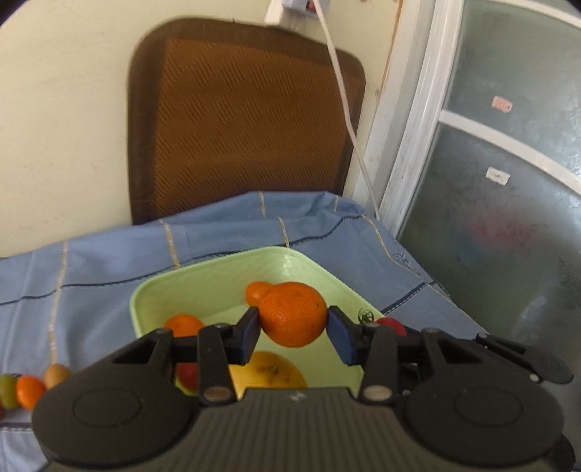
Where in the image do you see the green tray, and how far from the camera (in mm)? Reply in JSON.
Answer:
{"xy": [153, 291], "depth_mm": 198}

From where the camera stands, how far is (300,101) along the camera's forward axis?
36.2 centimetres

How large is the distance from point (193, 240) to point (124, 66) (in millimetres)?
244

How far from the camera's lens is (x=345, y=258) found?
376 mm

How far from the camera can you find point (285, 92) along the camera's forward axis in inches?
13.33

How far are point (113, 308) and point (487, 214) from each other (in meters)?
0.53

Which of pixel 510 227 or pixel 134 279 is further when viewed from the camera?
pixel 510 227

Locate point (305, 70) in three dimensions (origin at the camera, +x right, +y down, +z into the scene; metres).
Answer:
(0.012, -0.258, 0.328)

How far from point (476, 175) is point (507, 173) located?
0.06 m

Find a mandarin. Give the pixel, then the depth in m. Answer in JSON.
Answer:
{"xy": [292, 314], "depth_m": 0.136}

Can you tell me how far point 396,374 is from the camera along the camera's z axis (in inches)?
2.58

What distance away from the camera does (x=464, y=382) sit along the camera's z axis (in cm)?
5.5

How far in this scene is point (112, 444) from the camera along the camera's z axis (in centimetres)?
3.6

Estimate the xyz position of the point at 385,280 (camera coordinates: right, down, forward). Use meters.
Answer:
(0.120, 0.042, 0.353)

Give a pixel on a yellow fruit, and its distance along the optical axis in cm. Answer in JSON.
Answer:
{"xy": [269, 374], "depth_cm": 14.3}

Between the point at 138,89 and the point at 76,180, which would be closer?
the point at 138,89

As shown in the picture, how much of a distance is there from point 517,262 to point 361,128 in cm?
37.8

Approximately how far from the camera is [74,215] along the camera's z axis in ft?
0.90

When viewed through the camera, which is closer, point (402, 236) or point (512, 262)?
point (512, 262)

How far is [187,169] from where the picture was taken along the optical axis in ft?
1.07
